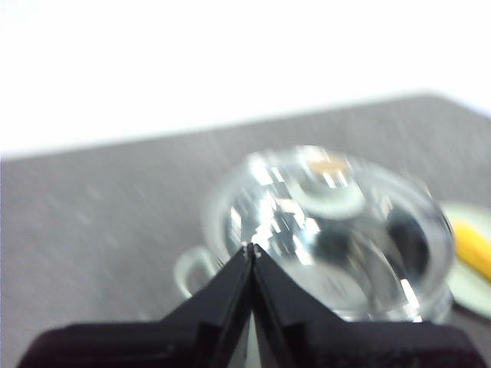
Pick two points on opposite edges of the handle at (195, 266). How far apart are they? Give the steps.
Physical size ≈ 3.9 cm
Opposite edges: (176, 284), (209, 254)
Apparent size = √((209 - 176)² + (284 - 254)²) = 45 px
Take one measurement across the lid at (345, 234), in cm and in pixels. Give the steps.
Physical size ≈ 23.5 cm
Opposite edges: (223, 180), (443, 278)
Apparent size = √((443 - 223)² + (278 - 180)²) = 241 px
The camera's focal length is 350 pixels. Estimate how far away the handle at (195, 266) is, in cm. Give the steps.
Distance = focal length × physical size / apparent size = 350 × 3.9 / 45 = 30.3 cm
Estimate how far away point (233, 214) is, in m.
0.39
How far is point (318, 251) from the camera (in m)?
0.45
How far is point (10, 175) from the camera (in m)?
0.66
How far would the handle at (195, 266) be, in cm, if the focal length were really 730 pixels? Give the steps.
Distance = focal length × physical size / apparent size = 730 × 3.9 / 45 = 63.3 cm
